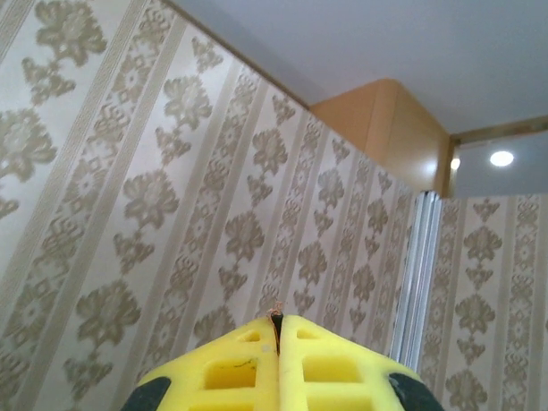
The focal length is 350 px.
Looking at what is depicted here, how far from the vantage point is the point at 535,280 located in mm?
586

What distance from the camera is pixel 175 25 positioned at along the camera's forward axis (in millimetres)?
439

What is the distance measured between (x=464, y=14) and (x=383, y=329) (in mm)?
1315

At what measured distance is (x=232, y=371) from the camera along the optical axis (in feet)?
0.237

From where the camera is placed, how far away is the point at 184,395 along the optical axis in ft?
0.192

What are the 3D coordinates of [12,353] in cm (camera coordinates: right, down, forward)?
(-24.8, 13.9, 32.4)

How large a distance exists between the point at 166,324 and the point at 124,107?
259mm

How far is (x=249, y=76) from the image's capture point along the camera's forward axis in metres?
0.507

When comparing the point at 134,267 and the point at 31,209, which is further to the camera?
the point at 134,267

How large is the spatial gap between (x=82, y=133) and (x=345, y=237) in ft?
1.442

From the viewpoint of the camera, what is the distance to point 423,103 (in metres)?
1.930

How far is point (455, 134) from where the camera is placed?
217.3cm

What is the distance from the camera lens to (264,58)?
182.2 centimetres

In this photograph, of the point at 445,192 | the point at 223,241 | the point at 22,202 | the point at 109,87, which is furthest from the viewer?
the point at 445,192

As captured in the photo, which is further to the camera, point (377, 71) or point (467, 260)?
point (377, 71)

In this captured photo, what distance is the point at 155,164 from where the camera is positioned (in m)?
0.416

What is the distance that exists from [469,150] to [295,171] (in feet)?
6.763

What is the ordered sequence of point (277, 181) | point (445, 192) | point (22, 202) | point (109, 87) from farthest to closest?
point (445, 192) > point (277, 181) > point (109, 87) > point (22, 202)

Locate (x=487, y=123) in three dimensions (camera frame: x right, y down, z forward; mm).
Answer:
(1233, -475, 1999)

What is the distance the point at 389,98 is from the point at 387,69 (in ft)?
0.465

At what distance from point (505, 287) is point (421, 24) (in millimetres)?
1236

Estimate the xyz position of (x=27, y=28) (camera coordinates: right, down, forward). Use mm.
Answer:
(-244, -175, 341)
